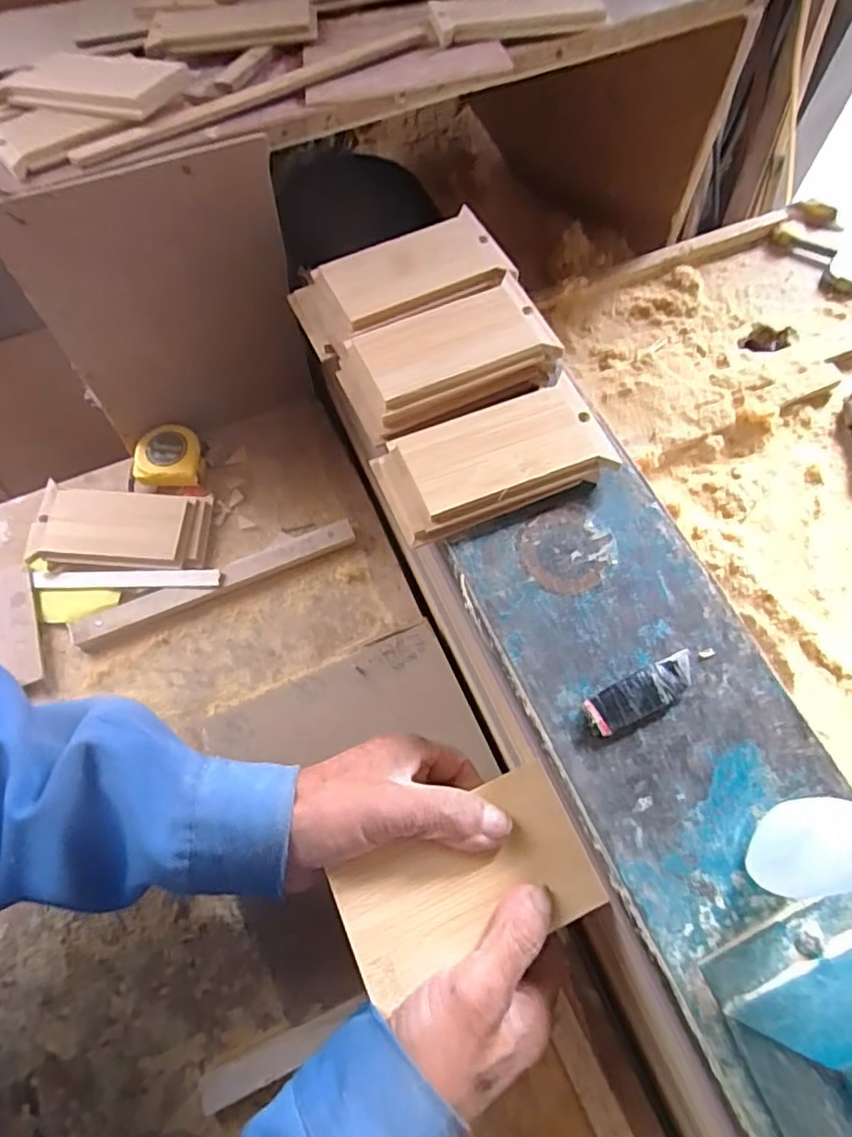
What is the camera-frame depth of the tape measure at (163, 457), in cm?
54.8
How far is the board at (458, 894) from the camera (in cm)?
32.0
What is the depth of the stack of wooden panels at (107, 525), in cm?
51.8
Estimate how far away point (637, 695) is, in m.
0.320
